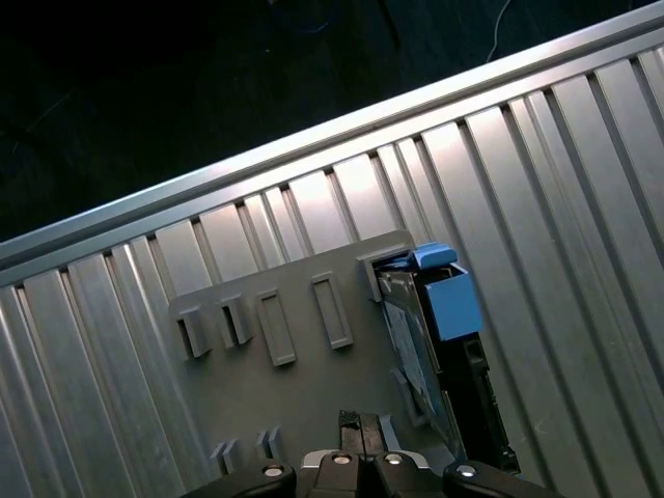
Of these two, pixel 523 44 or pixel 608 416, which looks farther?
pixel 523 44

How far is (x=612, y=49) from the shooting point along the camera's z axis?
1.128 feet

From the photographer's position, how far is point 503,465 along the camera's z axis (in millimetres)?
184

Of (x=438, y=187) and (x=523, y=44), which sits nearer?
(x=438, y=187)

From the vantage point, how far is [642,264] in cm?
33.8

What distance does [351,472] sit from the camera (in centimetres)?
10.1

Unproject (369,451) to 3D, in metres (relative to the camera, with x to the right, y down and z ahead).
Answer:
(0.011, 0.060, 0.123)

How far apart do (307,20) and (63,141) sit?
2.608 ft

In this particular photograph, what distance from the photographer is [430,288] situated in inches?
7.12

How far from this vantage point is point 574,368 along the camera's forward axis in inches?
13.22

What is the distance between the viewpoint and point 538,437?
0.33m

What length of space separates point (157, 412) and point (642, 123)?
472 millimetres

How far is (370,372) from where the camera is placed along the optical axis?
1.077ft

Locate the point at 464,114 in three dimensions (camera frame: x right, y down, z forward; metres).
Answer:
(0.111, -0.117, 0.344)

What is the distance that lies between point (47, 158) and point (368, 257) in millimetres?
1268

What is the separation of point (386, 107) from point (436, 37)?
1.01 m

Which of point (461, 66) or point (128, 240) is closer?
point (128, 240)

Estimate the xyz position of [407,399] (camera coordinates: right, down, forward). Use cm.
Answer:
(5.4, 10.5, 29.6)

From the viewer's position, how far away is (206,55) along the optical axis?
1185 mm

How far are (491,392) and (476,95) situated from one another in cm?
25.7

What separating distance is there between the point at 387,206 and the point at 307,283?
92 mm
